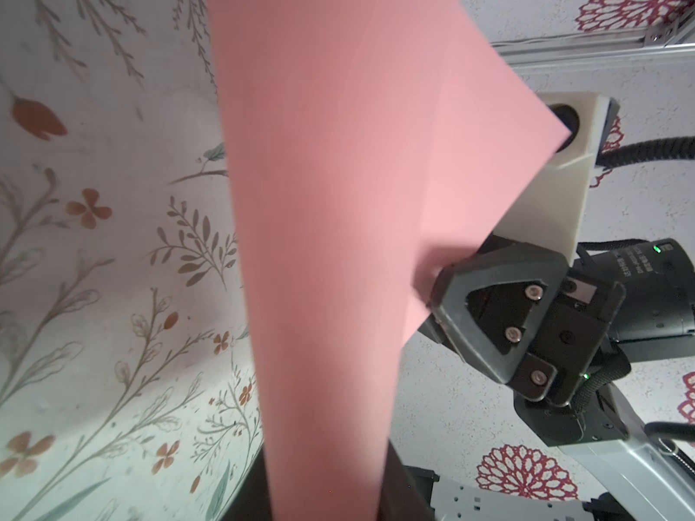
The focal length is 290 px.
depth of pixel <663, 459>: 256 mm
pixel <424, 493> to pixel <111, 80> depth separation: 364 mm
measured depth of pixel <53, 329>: 89 mm
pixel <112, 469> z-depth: 114 mm
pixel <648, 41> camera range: 557 mm
